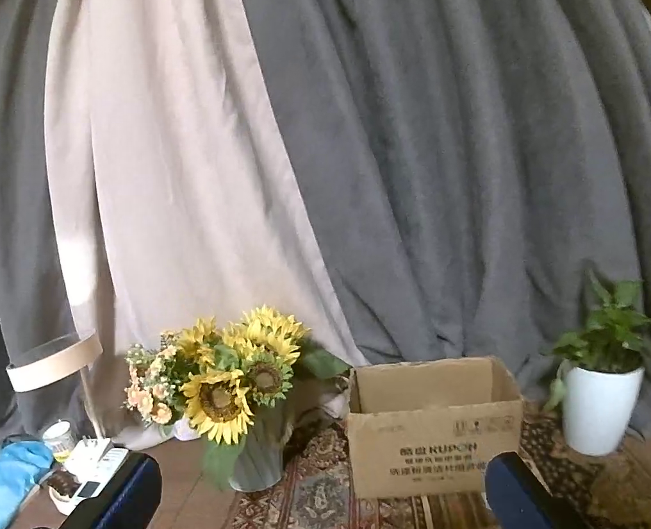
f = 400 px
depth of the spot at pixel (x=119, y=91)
About 571 mm from the camera.
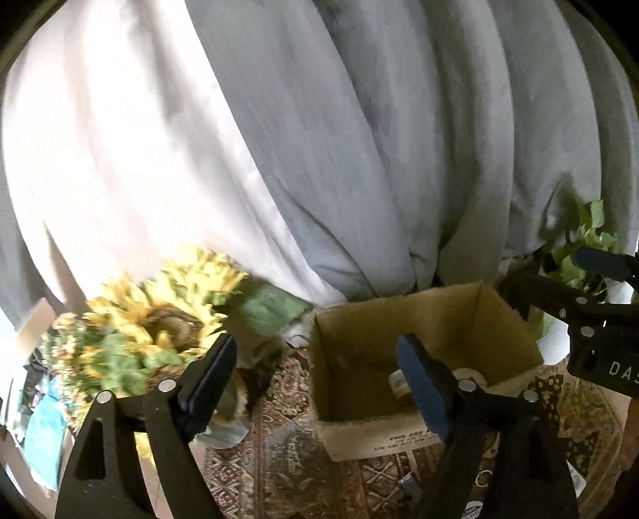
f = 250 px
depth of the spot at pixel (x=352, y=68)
About 186 mm from the camera.
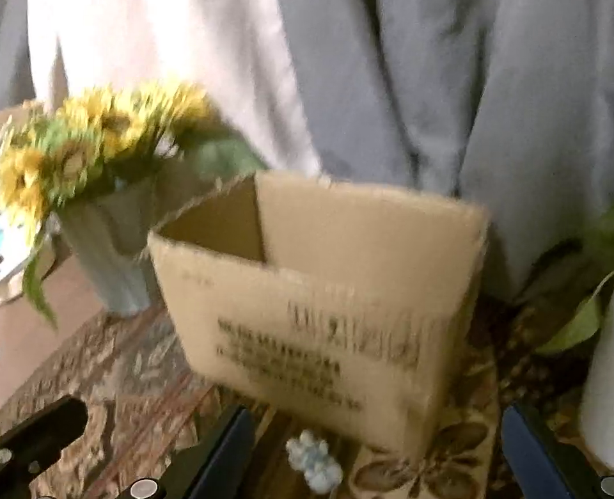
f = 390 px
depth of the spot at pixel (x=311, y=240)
About 392 mm from the camera.
